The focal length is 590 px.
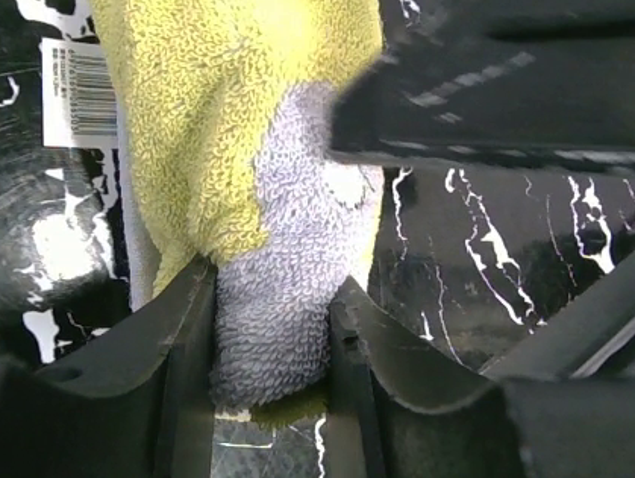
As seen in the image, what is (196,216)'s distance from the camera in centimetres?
11.9

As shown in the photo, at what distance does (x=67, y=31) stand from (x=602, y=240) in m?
0.239

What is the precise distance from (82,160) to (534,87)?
4.63 inches

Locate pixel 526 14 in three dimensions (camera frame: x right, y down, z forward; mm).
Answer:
(33, -36, 94)

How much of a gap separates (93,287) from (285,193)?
0.072 m

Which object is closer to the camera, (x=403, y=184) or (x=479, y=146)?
(x=479, y=146)

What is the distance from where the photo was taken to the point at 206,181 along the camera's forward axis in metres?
0.116

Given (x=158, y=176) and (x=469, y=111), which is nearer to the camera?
(x=469, y=111)

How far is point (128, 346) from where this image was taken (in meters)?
0.087

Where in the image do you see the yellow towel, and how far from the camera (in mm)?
(234, 29), 119 mm

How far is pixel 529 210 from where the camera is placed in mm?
252

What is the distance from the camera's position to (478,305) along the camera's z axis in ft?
0.765

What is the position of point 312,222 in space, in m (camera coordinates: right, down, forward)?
(-0.001, -0.003, 0.118)

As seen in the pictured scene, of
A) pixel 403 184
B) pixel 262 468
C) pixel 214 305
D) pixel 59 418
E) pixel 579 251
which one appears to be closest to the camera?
pixel 59 418

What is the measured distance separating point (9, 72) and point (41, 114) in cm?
1.4

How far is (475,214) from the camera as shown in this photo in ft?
0.771

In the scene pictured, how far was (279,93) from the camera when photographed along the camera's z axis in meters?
0.118

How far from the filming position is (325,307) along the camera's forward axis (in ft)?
0.378
